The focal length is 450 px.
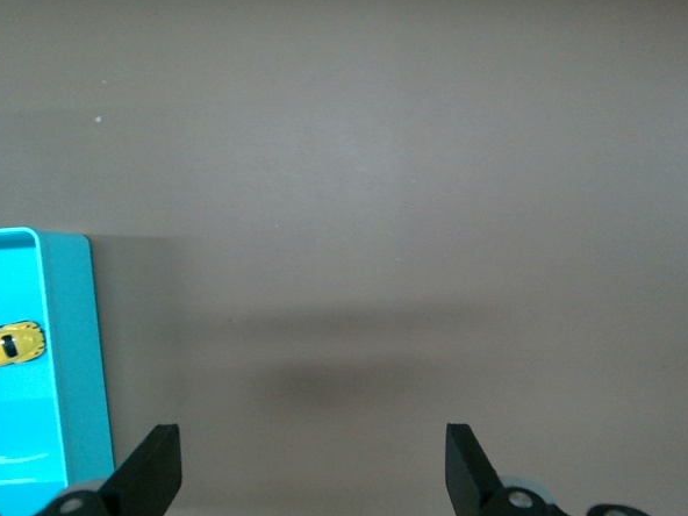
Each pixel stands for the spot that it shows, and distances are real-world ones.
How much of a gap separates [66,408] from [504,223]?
1.667 ft

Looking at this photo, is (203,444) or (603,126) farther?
(203,444)

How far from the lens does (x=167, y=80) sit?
508 mm

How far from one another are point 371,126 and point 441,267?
18.2cm

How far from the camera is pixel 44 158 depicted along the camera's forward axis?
516 millimetres

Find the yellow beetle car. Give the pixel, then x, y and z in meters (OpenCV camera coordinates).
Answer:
[5,348], at (-0.374, 0.099, 0.490)

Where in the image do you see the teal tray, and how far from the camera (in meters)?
(70,339), 0.463 meters

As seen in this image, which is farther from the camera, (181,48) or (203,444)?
(203,444)

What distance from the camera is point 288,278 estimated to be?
52.8 cm

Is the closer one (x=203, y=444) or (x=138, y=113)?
(x=138, y=113)

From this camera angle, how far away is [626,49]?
1.655ft

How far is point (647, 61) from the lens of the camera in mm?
505

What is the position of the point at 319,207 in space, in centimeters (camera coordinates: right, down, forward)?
(-2.9, -5.8, 52.0)

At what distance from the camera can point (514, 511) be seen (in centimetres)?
9.9

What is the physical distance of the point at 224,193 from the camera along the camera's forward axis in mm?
519

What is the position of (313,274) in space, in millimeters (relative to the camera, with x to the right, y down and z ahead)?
(-36, 20, 527)

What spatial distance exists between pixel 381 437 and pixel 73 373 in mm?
352

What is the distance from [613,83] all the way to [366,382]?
44.6 centimetres

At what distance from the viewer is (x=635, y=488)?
0.550m
